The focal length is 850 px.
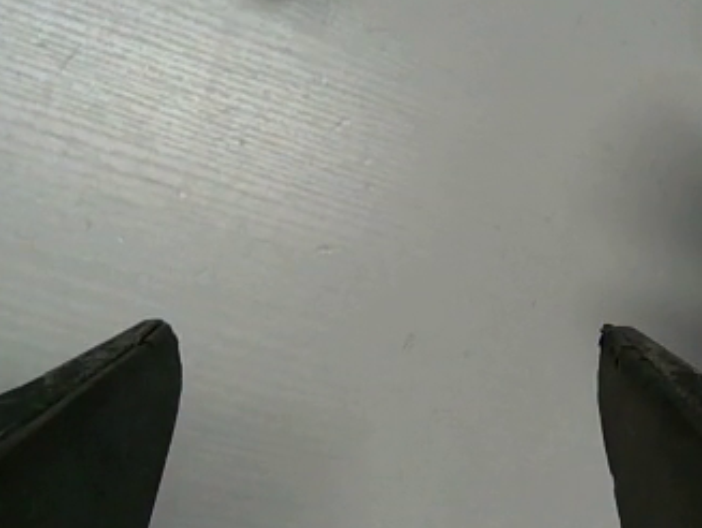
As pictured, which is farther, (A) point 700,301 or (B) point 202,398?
(A) point 700,301

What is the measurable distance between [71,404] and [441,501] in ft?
0.804

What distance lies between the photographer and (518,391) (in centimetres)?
34.1

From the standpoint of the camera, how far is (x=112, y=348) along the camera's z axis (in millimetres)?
131

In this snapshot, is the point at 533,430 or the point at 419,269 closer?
the point at 419,269

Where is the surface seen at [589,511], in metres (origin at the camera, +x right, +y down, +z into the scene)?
(0.103, 0.107, 0.357)

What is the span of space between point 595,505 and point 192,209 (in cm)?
21.3

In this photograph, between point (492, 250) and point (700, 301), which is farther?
point (700, 301)

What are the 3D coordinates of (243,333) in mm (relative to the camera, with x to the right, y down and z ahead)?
(-37, 24, 298)

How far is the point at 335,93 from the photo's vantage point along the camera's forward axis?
306 mm

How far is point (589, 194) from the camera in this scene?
1.149 feet

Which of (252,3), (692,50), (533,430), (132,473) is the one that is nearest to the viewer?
(132,473)

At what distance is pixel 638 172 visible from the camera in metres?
0.359

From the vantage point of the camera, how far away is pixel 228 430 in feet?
0.975

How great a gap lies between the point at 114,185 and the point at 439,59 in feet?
0.424

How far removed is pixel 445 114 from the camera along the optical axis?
323 mm

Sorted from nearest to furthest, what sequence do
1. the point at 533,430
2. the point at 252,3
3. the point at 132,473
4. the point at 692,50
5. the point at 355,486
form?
the point at 132,473, the point at 252,3, the point at 355,486, the point at 533,430, the point at 692,50

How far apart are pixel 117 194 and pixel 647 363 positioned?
0.668 ft

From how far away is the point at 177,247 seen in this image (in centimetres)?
28.8

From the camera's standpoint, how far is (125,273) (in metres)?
0.282

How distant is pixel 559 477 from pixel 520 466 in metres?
0.021

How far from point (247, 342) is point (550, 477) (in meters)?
0.144

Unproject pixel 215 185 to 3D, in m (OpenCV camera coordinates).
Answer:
(-0.046, -0.027, 0.291)
